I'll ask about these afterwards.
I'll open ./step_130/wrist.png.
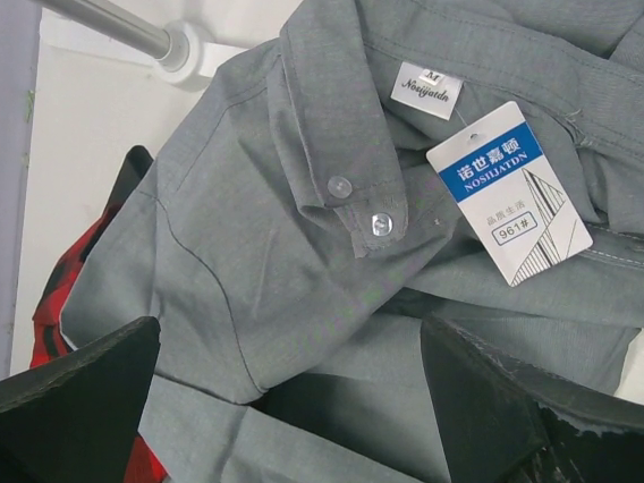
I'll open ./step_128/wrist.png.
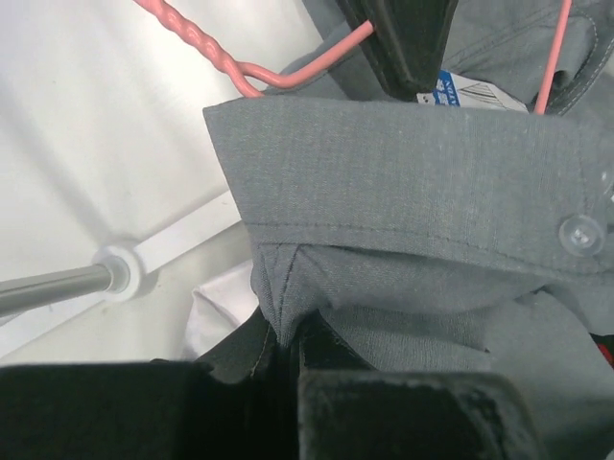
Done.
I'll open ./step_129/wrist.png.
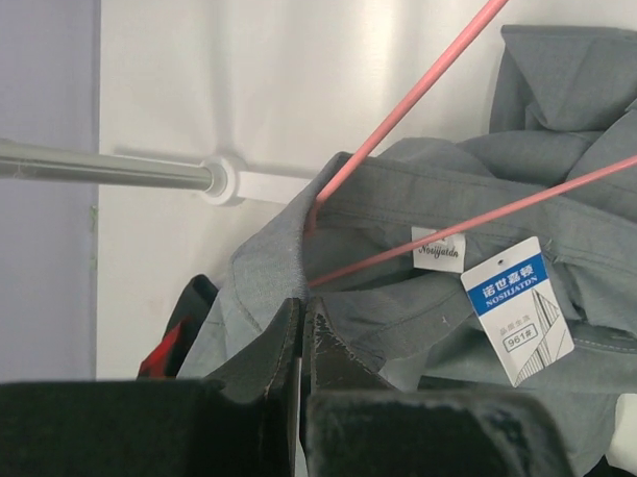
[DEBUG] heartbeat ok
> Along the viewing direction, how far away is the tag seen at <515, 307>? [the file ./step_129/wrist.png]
10 inches
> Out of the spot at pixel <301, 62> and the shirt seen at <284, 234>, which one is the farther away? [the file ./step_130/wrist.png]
the shirt seen at <284, 234>
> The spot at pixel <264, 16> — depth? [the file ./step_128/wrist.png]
13 inches
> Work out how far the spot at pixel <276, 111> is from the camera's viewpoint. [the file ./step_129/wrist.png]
17 inches
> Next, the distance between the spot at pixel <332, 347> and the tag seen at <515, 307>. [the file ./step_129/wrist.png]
7 inches
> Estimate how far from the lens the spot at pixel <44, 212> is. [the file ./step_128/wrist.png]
15 inches
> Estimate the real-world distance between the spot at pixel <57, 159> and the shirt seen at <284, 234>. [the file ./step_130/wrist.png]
16 inches
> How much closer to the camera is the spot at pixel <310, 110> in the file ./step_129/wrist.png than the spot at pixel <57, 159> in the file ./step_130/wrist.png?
4 inches
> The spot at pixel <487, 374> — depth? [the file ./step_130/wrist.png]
4 inches
